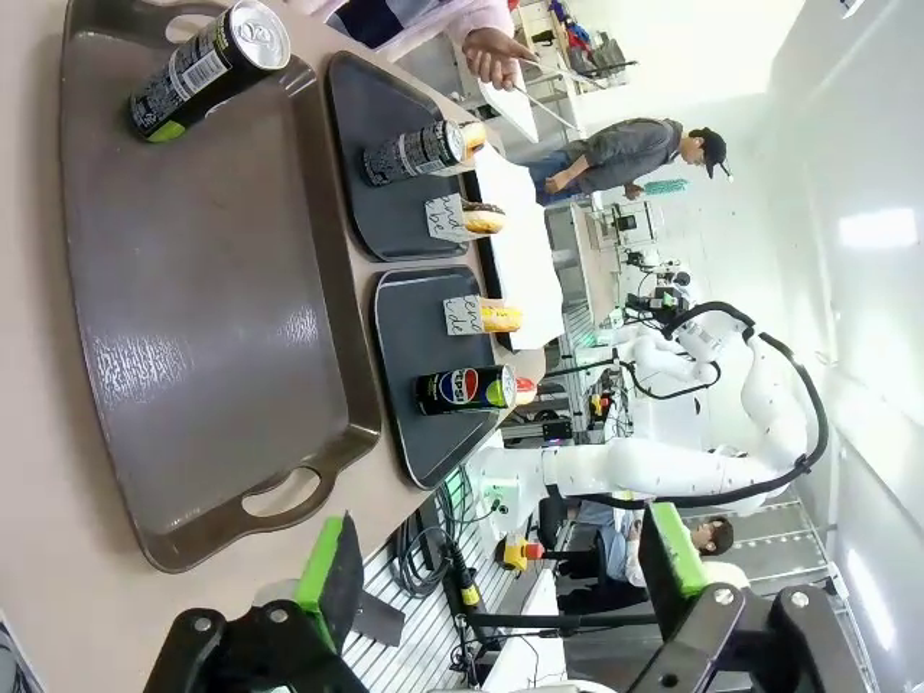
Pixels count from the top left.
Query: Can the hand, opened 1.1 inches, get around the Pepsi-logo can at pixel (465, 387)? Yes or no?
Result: no
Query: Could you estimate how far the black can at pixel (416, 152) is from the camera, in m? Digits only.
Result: 0.542
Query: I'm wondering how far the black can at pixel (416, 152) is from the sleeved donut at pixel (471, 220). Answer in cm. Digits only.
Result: 19.9
